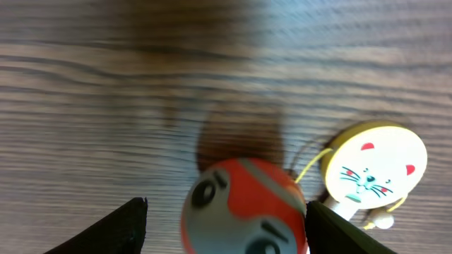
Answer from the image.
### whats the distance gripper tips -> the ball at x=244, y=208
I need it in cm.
1.3 centimeters

